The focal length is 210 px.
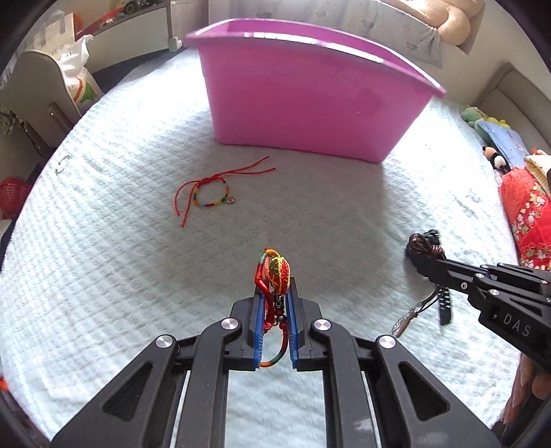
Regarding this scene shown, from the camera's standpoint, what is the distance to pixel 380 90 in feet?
0.65

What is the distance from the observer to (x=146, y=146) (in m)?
0.30

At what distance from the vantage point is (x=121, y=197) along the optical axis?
0.25 m

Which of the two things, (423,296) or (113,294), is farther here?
(423,296)

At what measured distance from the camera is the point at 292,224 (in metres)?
0.26

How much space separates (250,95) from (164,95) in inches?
13.26

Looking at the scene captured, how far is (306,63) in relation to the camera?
7.05 inches

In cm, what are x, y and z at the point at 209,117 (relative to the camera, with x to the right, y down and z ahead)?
(-12.8, -21.8, 35.1)

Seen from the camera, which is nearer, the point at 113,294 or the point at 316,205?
the point at 113,294

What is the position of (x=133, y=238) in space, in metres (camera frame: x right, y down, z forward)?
(-0.180, 0.010, 0.225)

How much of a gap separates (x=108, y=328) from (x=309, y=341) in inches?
9.49

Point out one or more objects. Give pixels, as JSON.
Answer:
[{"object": "red bracelet", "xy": [275, 272]}, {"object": "brown cord necklace", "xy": [422, 243]}]

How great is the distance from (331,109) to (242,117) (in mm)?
122

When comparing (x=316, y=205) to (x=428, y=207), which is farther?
(x=428, y=207)

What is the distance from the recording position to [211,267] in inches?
8.80

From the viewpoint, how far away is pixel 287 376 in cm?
17.5

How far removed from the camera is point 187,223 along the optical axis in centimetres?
24.5

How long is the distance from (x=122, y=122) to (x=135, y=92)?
171 millimetres
